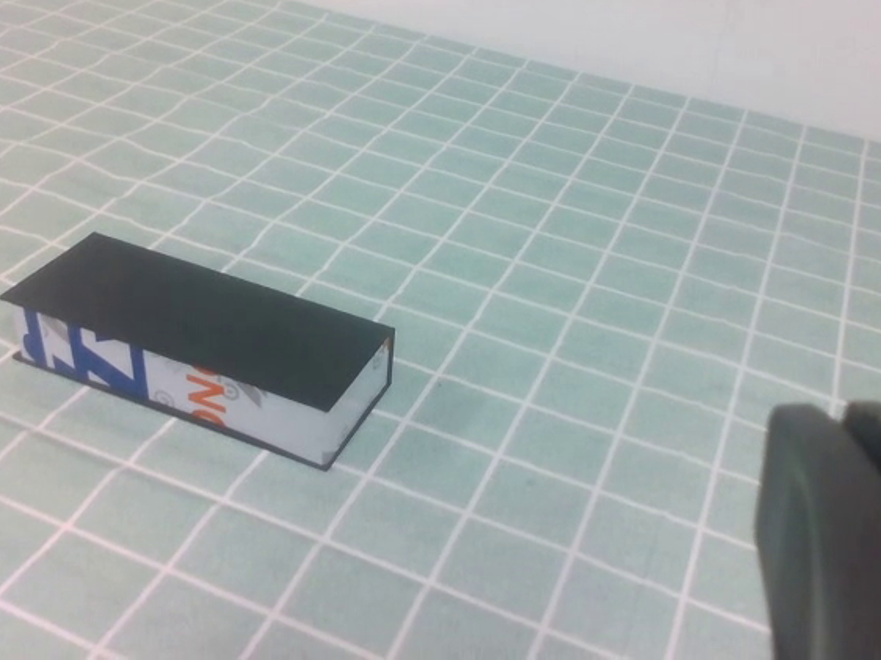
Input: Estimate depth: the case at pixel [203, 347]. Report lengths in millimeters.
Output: 448
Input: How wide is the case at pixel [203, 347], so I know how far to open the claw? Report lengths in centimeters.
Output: 7.8
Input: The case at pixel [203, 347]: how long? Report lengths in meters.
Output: 0.184
